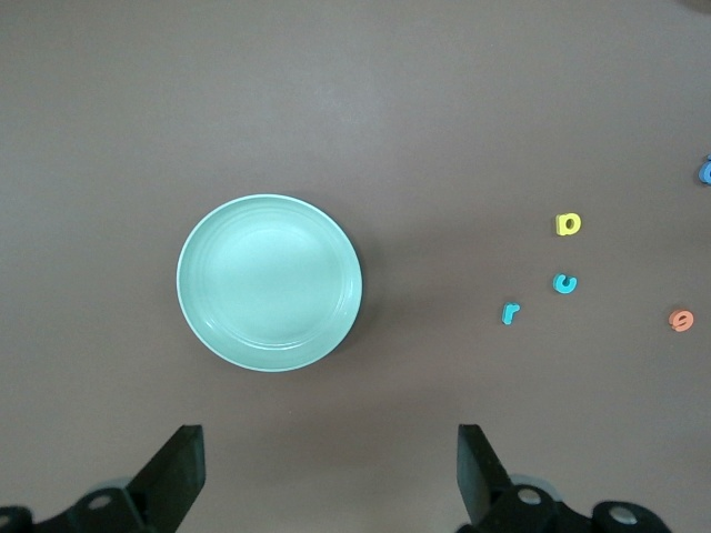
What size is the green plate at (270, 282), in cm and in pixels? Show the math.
Real size ≈ 19.7 cm
Edge pixels: (177, 283), (361, 283)
Size in the image = 361 − 177 = 184 px
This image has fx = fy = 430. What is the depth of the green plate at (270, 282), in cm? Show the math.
Distance from the camera = focal length × real size / size in the image = 430 × 19.7 / 184 = 46.0 cm
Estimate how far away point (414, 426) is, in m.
0.537
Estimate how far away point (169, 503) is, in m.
0.123
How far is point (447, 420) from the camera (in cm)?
53.7
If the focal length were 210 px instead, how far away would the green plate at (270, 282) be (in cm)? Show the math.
Distance from the camera = focal length × real size / size in the image = 210 × 19.7 / 184 = 22.5 cm
